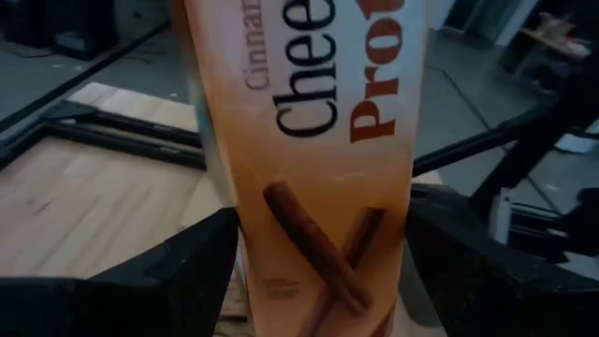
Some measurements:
Q1. Tell me if the surface at (373, 315) is nearer to the camera than 5.4 cm.
Options: No | Yes
A1. No

Q2. Work out how far the surface at (107, 119) is from the camera's viewpoint.
Options: 51.8 cm | 105.5 cm
A2. 51.8 cm

Q3. Guess how far the surface at (195, 304) is from the lens.
Options: 3.7 cm | 7.1 cm
A3. 7.1 cm

Q4. Distance of the surface at (445, 90) from the lens?
Options: 177.1 cm | 256.5 cm | 371.6 cm | 538.2 cm
A4. 371.6 cm

